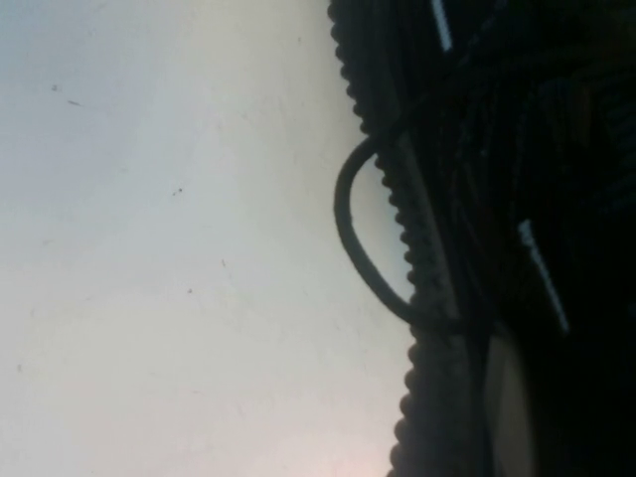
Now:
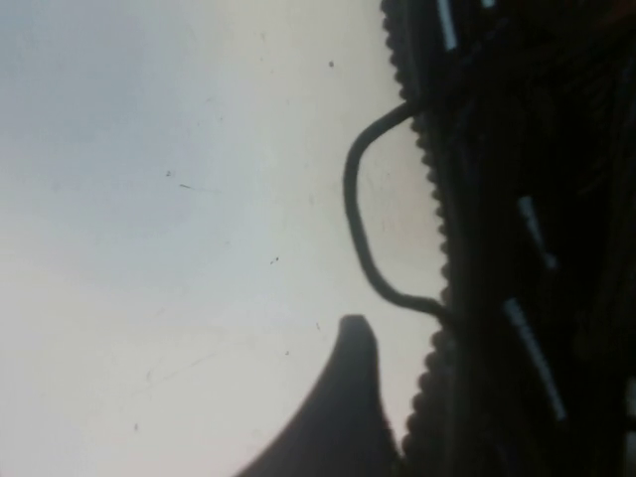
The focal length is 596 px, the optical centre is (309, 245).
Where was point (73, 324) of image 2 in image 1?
out of view
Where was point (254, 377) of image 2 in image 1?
[149, 314]
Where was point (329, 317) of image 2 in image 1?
[232, 253]
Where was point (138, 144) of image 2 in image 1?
[15, 52]
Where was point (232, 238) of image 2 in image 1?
[125, 165]
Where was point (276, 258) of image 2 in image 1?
[175, 189]
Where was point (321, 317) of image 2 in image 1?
[223, 253]
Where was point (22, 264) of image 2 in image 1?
out of view
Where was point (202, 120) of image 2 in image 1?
[91, 30]
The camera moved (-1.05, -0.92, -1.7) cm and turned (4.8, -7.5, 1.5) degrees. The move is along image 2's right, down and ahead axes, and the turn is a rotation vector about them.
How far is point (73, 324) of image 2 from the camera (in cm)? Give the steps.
Same point in image 1: out of view, so can't triangulate
Estimated depth ≈ 32.1 cm
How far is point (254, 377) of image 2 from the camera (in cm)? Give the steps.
Same point in image 1: (149, 314)
Lens distortion: small
Corrected for the turn = (149, 314) rotated by (-4.8, 7.5, -1.5) degrees = (231, 366)
Disparity in x = 231 − 254 = -23 px
Pixels from centre = 231 − 309 = -78 px
Depth = (focal length × move right − pixels from centre × move ahead) / disparity = (596 × (-1.05) − (-78) × (-1.7)) / (-23) = (-625.8 − 132.6) / (-23) = -758.4 / (-23) = 33.0 cm
